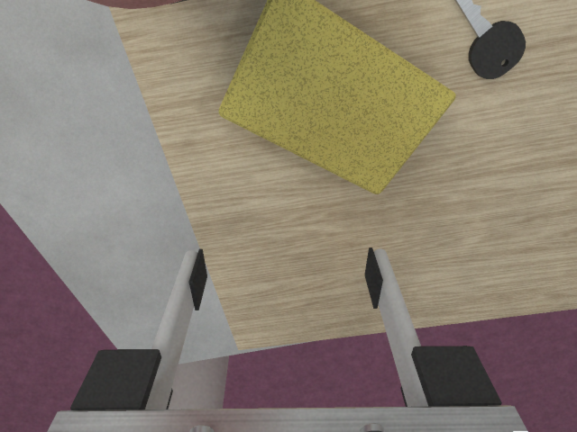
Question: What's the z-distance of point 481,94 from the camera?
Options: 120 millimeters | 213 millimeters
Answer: 213 millimeters

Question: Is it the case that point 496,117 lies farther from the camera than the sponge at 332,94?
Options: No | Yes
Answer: Yes

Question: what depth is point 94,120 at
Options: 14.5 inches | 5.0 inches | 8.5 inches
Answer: 8.5 inches

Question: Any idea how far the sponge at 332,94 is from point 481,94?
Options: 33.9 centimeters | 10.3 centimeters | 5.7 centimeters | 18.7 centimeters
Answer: 10.3 centimeters

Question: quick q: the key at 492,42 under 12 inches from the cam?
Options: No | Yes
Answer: Yes

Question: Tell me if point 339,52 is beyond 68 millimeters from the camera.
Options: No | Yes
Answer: Yes

